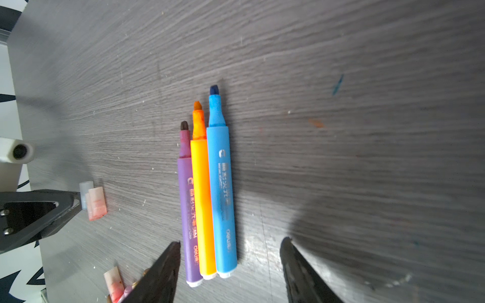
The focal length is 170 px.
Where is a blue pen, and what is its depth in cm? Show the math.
Position in the image: (218, 130)
Edges: (214, 85), (227, 277)
Span in the image = sqrt((227 - 214)^2 + (277 - 85)^2) = 192 px
Actual span ≈ 12.2 cm
Depth = focal length * actual span / span in the image = 170 * 12.2 / 192 = 10.8 cm
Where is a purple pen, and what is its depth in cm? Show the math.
Position in the image: (184, 162)
Edges: (181, 122), (195, 286)
Span in the image = sqrt((195 - 181)^2 + (286 - 122)^2) = 165 px
Actual span ≈ 12.0 cm
Depth = focal length * actual span / span in the image = 170 * 12.0 / 165 = 12.4 cm
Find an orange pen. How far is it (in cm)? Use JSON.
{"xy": [199, 137], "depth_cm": 11.8}
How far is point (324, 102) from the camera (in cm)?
8.8
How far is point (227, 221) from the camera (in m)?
0.114
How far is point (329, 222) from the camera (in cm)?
9.2
